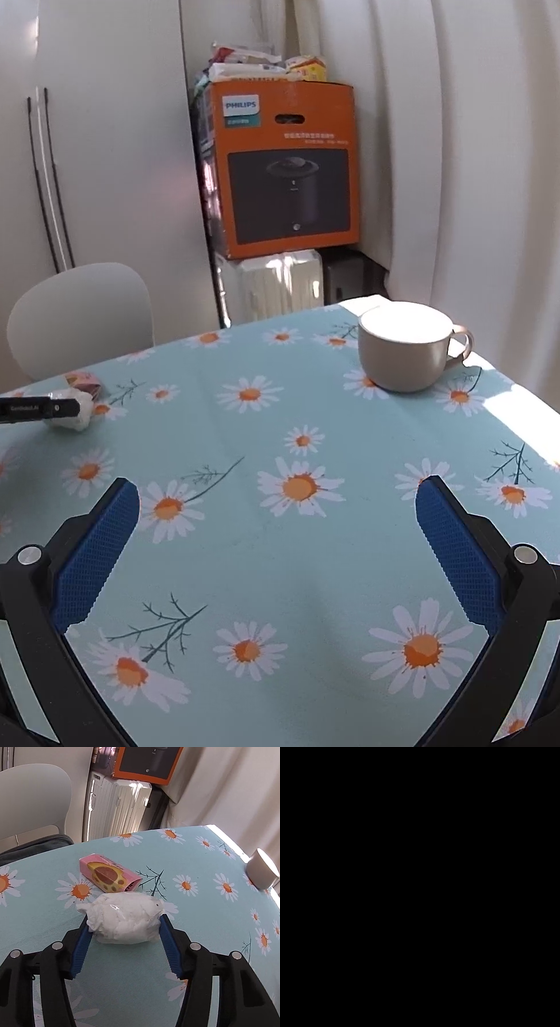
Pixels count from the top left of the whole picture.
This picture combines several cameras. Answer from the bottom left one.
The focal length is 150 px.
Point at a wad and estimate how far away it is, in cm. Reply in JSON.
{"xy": [123, 917], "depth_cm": 11.0}
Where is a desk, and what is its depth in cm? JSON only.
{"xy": [4, 928], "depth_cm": 10.5}
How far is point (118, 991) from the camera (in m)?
0.101
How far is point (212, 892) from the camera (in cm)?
21.0
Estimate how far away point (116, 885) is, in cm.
13.9
